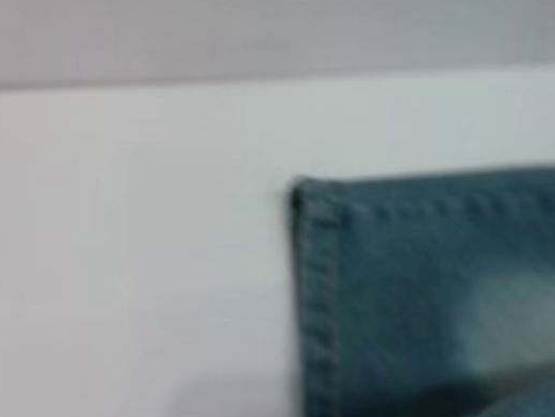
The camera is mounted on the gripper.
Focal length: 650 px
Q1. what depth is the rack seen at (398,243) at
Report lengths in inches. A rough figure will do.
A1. not in the image

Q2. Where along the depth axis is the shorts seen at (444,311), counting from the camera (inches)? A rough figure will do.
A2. 14 inches

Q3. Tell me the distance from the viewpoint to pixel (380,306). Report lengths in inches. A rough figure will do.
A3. 14 inches

